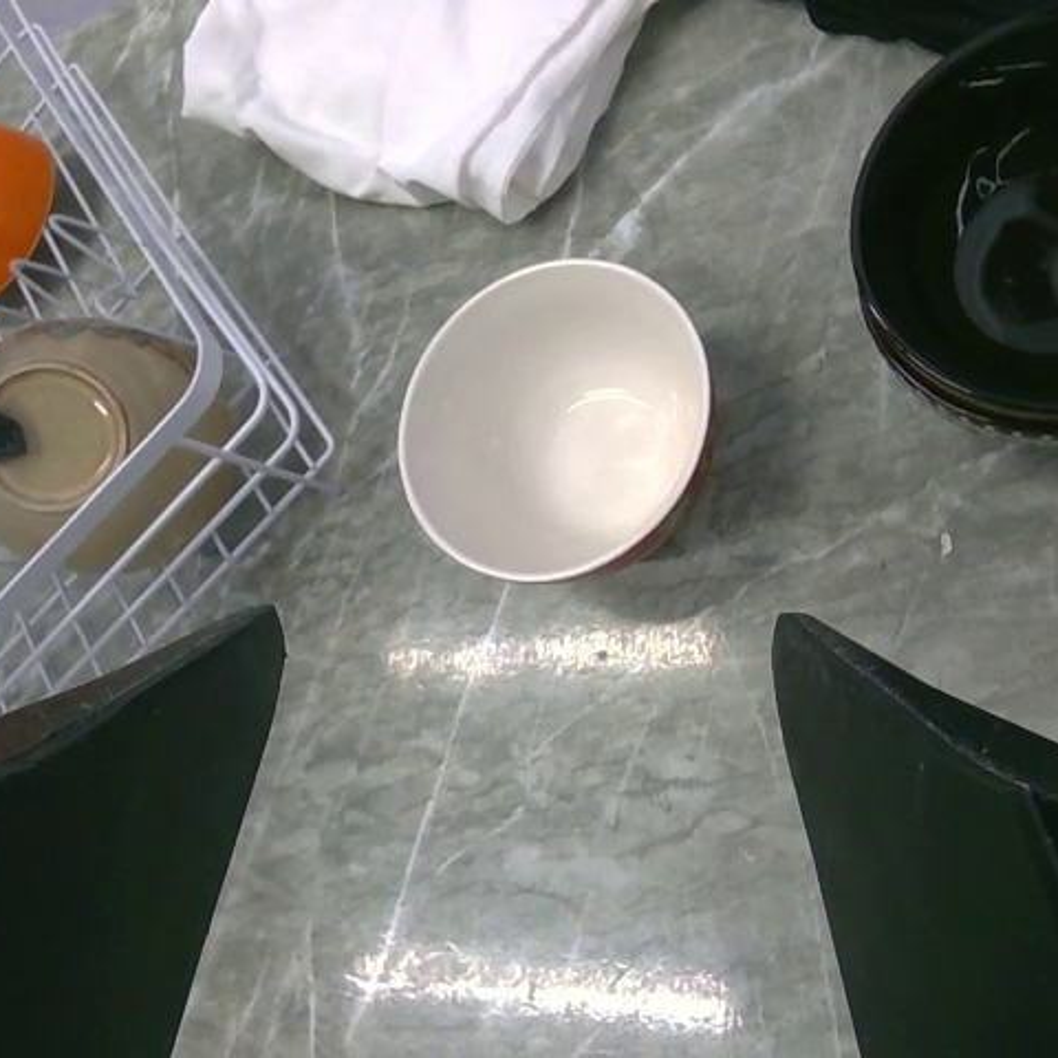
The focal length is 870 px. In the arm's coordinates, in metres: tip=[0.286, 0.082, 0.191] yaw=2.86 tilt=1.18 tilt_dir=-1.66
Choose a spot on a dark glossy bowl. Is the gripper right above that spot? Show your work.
Dark glossy bowl: at (1048, 208)
Where the gripper would land: (757, 697)
Gap right in the picture ≈ 0.107 m
Gap up in the picture ≈ 0.139 m
Picture right, in the arm's axes = (cos(yaw), sin(yaw)) = (cos(2.86), sin(2.86)) = (-0.961, 0.278)
Picture up, in the arm's axes = (-sin(yaw), cos(yaw)) = (-0.278, -0.961)
Move = gap right * picture right + gap up * picture up = 0.107 * (-0.961, 0.278) + 0.139 * (-0.278, -0.961) = (-0.141, -0.104) m
New position = tip + move = (0.286, 0.082) + (-0.141, -0.104) = (0.145, -0.022) m
Distance to move = sqrt((-0.141)^2 + (-0.104)^2) = 0.175 m
Lined up (within 0.02 m)? 0.175 >= 0.02, so no
